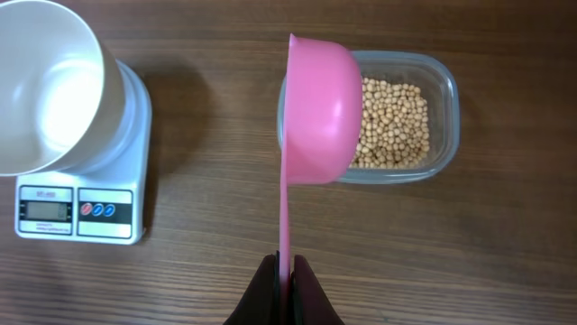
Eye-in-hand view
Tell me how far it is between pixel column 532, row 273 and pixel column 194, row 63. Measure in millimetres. 445 millimetres
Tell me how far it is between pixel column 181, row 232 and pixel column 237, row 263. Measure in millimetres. 74 millimetres
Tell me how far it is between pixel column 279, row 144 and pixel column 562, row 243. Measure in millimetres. 316 millimetres
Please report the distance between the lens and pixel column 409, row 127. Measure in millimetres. 293 millimetres
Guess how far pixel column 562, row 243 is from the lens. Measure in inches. 11.9 inches
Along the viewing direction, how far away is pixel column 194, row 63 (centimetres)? 36.4 centimetres
